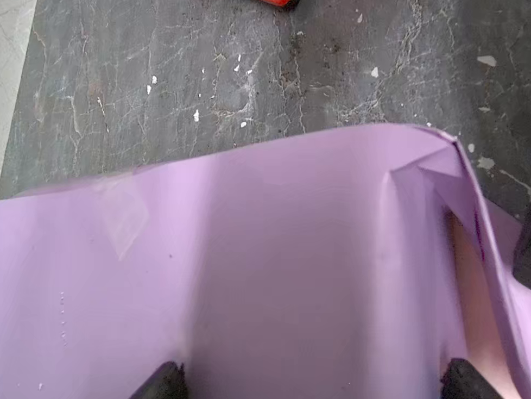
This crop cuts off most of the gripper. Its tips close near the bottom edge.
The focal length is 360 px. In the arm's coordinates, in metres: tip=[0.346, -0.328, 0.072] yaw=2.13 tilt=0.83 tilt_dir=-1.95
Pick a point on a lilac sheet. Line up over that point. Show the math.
Lilac sheet: at (263, 265)
Going straight down, the gripper lands at: (312, 390)
Gap right in the image ≈ -0.002 m
Gap up in the image ≈ 0.029 m
Image right, in the arm's axes = (cos(yaw), sin(yaw)) = (cos(2.13), sin(2.13)) = (-0.531, 0.848)
Image up, in the arm's axes = (-sin(yaw), cos(yaw)) = (-0.848, -0.531)
Move = gap right * image right + gap up * image up = -0.002 * (-0.531, 0.848) + 0.029 * (-0.848, -0.531) = (-0.024, -0.017) m
Target = tip + move = (0.346, -0.328) + (-0.024, -0.017) = (0.322, -0.345) m
Length of the move = sqrt((-0.024)^2 + (-0.017)^2) = 0.029 m
Lined up before moving (within 0.02 m)? 0.029 >= 0.02, so no
